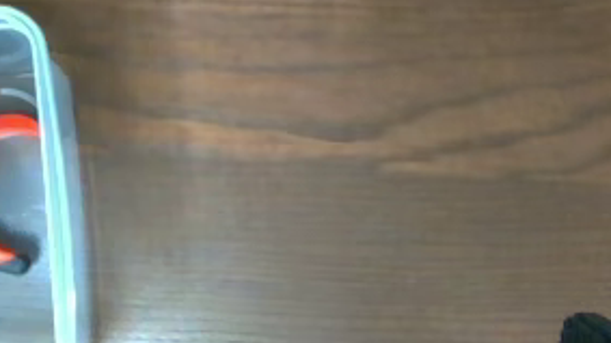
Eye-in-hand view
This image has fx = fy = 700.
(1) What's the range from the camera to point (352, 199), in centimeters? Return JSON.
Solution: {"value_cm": 37.0}
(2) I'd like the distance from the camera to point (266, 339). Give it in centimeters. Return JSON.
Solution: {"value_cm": 36.5}
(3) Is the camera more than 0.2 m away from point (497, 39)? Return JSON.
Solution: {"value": true}
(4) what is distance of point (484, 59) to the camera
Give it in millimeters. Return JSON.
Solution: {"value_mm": 378}
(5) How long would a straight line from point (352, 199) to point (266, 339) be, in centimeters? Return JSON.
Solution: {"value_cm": 8.4}
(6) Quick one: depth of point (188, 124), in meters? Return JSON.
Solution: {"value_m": 0.362}
